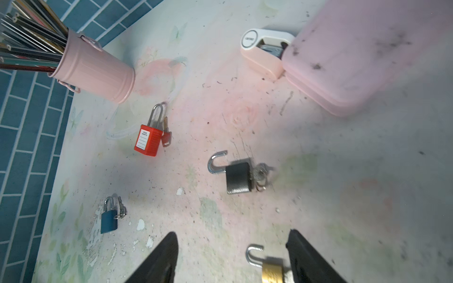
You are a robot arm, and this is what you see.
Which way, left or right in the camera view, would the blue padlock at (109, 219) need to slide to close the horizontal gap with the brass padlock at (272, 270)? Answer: right
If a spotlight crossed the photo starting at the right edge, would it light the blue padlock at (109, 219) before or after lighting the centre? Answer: after
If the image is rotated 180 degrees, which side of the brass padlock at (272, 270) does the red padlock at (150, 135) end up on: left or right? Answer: right
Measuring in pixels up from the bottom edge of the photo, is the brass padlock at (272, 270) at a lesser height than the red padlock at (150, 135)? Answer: yes
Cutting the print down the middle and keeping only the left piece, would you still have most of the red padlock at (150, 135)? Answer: yes
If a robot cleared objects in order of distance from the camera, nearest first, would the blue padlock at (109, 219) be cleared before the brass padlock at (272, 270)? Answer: no
